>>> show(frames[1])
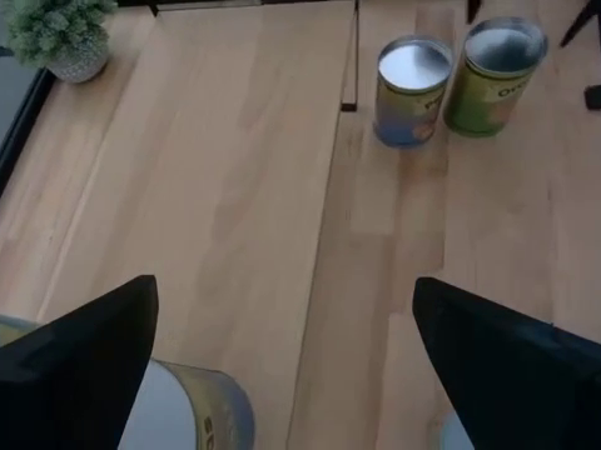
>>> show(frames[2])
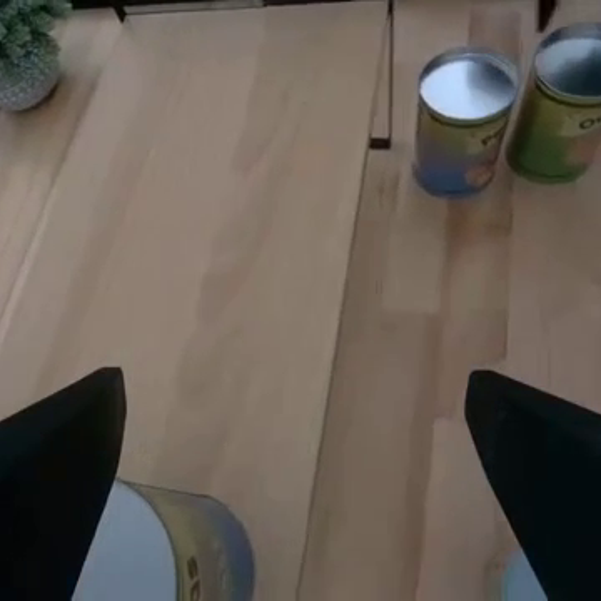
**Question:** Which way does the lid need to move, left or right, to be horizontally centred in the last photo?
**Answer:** Left.

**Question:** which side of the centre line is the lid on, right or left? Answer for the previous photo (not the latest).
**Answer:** Right.

